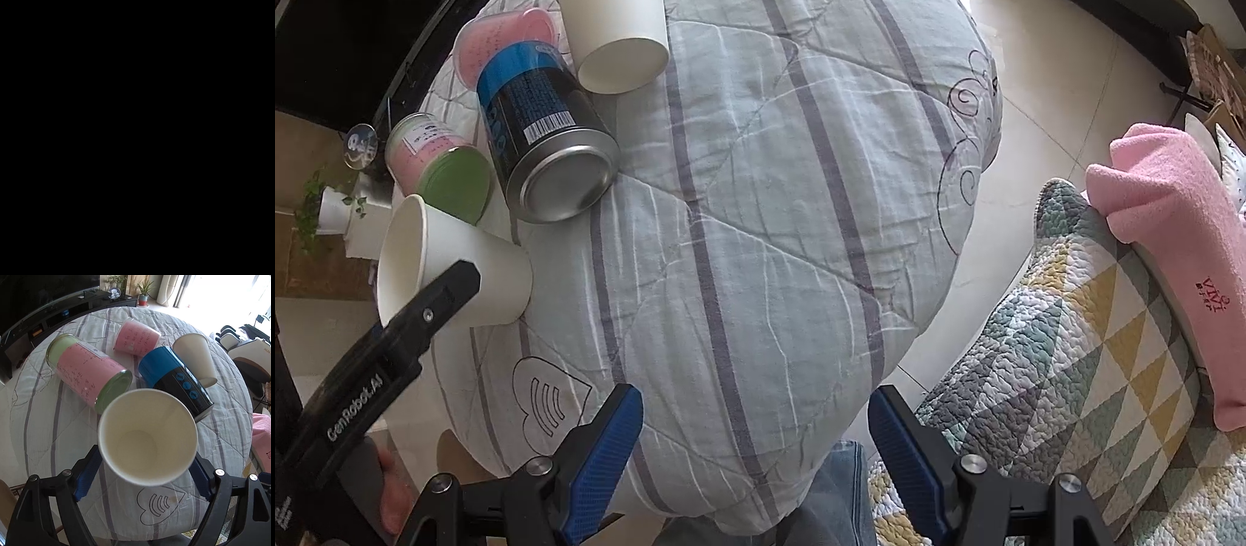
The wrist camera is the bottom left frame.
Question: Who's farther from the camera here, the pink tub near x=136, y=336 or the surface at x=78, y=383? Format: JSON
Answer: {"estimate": "pink tub near x=136, y=336"}

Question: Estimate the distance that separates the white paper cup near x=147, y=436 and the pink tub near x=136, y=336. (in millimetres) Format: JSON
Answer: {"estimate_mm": 156}

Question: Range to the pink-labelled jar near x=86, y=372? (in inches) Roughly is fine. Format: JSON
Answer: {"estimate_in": 5}

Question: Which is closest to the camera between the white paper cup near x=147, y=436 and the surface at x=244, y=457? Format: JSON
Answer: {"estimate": "white paper cup near x=147, y=436"}

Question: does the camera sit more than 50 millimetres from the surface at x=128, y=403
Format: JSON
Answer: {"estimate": true}

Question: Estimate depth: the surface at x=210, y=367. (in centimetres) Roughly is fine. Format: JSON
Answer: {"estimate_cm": 17}

